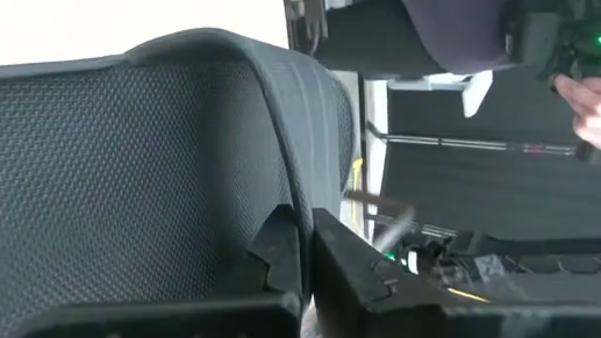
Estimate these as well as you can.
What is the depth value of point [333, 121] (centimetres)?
The depth is 15.4 cm.
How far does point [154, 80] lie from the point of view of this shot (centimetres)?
That's 11.5 cm.
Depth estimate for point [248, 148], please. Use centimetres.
Somewhere near 13.7 cm.
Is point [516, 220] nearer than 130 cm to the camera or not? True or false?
false
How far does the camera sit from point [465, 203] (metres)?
I'd estimate 2.244 m.
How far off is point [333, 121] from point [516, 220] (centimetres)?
Close to 227.9 cm.
